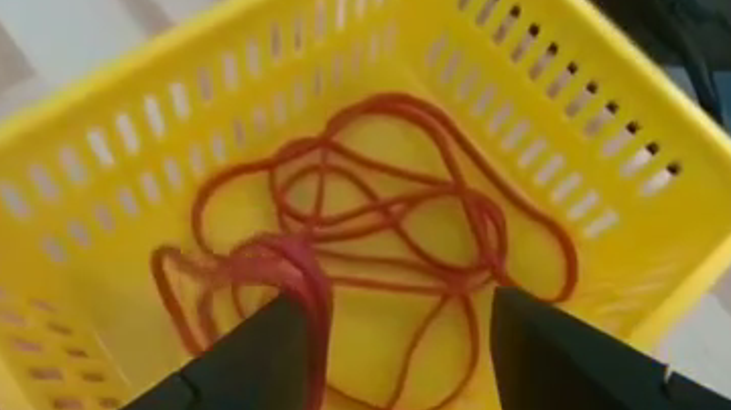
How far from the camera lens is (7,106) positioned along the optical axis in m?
0.187

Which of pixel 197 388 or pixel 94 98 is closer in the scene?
pixel 197 388

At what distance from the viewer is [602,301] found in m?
0.167

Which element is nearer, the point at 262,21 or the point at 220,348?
the point at 220,348

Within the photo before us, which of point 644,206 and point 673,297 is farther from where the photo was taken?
point 644,206

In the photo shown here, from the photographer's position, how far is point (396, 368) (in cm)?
17.3

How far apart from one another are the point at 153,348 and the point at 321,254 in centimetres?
5.0

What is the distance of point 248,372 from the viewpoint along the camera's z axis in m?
0.074

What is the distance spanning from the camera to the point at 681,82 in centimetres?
21.3

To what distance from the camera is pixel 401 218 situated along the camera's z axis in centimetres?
18.8

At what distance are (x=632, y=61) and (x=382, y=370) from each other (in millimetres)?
98

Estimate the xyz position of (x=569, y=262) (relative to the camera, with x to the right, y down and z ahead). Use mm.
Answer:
(59, 17, 192)

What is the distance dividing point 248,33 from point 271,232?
0.184 ft

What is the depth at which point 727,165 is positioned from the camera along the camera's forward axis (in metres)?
0.150

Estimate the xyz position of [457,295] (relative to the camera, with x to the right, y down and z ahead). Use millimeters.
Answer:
(25, 25, 183)

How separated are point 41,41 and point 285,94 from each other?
8.1 cm

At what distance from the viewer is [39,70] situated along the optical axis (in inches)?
7.58

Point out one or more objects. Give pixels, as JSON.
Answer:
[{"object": "bunched red band", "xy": [279, 262]}]
